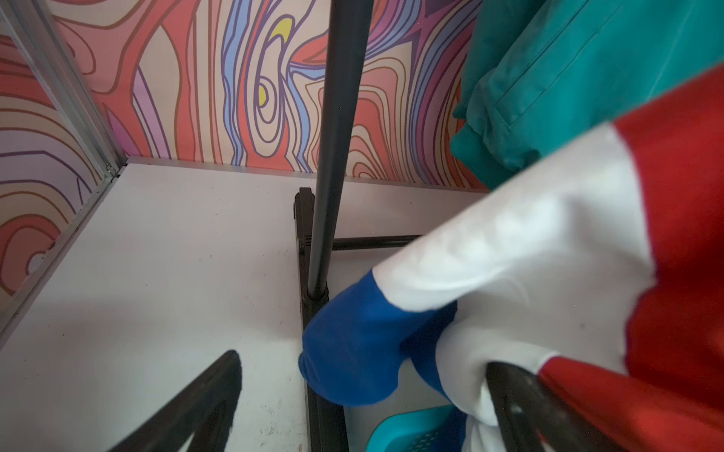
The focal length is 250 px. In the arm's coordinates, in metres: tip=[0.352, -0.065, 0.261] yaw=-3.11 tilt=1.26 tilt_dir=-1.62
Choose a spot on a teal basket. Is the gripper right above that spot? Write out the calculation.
Teal basket: pixel (405, 432)
Where the gripper would land: (310, 443)
Error right in the picture: about 0.071 m
Error up in the picture: about 0.001 m
Picture right, in the arm's axes = (cos(yaw), sin(yaw)) = (cos(-3.11), sin(-3.11)) = (-1.000, -0.032)
Picture up, in the arm's axes = (-sin(yaw), cos(yaw)) = (0.032, -1.000)
Move = error right * picture right + error up * picture up = 0.071 * (-1.000, -0.032) + 0.001 * (0.032, -1.000) = (-0.071, -0.003) m
New position = tip + move = (0.352, -0.065) + (-0.071, -0.003) = (0.281, -0.068) m
Length of the move = sqrt((-0.071)^2 + (-0.003)^2) = 0.071 m
Lined up (within 0.02 m)? 0.071 >= 0.02, so no
